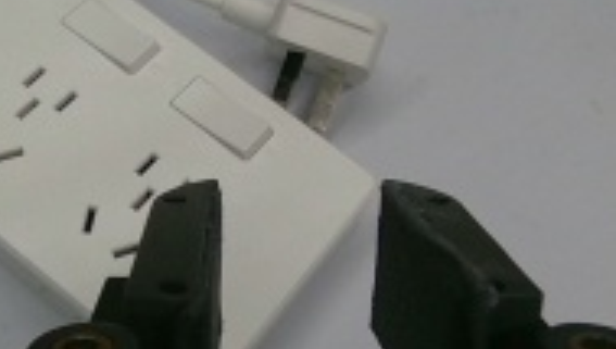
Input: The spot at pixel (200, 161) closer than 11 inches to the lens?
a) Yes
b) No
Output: a
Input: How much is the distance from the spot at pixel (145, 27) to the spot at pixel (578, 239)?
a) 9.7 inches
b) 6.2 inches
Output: b
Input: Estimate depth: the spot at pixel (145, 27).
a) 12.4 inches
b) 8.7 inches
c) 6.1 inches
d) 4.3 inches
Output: b
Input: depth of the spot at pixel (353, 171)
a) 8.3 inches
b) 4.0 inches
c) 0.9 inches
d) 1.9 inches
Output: a
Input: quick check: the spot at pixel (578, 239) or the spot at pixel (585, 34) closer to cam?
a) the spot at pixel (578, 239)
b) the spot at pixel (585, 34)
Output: a
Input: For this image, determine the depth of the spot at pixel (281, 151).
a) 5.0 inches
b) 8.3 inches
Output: b
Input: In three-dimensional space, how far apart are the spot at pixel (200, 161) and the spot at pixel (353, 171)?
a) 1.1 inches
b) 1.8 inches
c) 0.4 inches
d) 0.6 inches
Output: b
